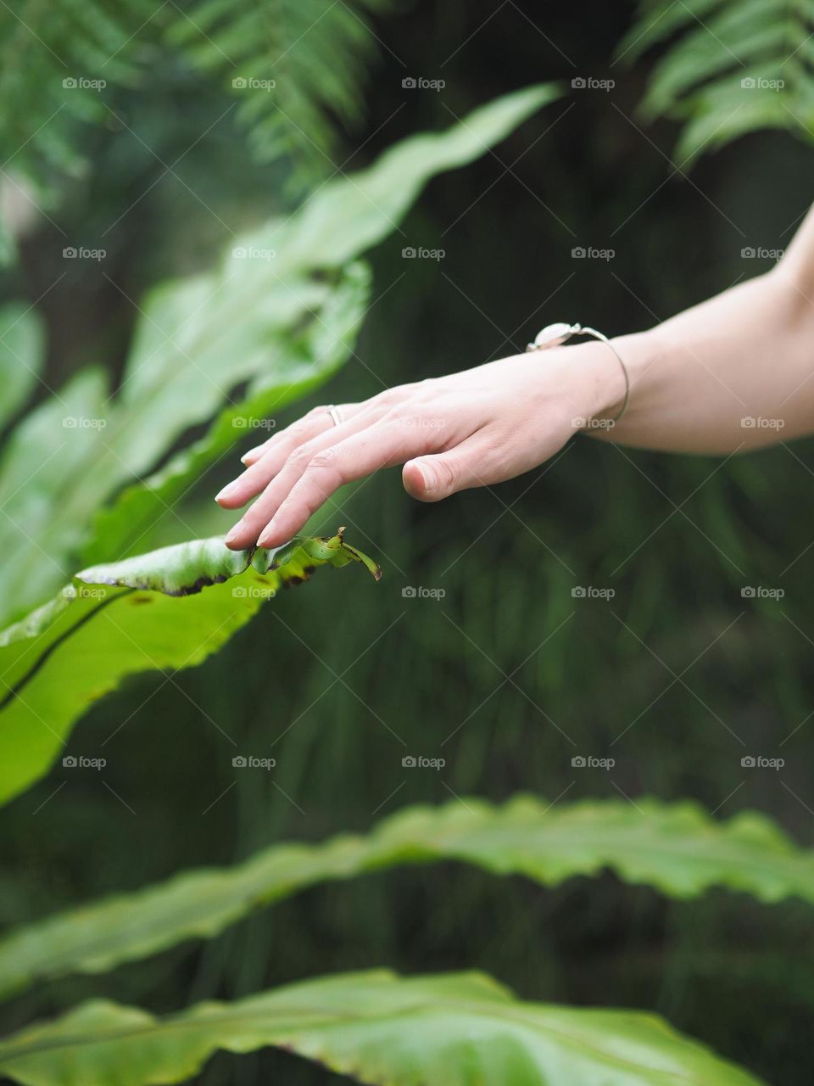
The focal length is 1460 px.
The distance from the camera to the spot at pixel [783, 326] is 648 mm.
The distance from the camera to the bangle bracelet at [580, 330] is 596 mm.
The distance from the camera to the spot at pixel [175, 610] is 568 mm.
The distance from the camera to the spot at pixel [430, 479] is 481 mm.
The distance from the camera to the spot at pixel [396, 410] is 510 mm.
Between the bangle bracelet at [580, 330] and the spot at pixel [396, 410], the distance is 121 mm.
